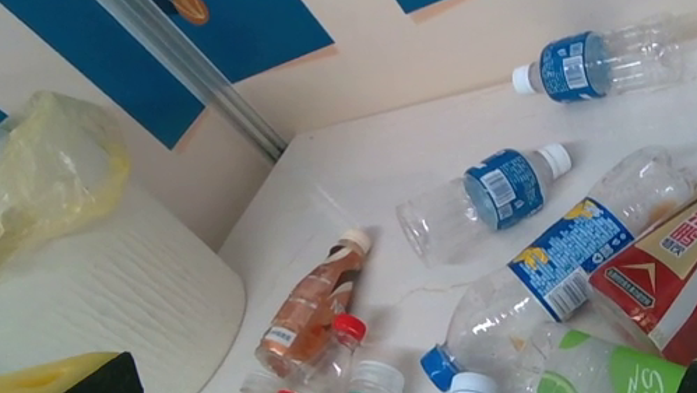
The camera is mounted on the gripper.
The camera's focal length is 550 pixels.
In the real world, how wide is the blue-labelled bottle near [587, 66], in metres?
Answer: I'd estimate 0.064 m.
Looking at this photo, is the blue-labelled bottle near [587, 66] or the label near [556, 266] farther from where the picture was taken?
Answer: The blue-labelled bottle is further away.
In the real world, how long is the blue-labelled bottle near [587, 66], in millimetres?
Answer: Best guess, 156 mm.
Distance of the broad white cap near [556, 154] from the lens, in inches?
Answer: Looks like 19.3 in.
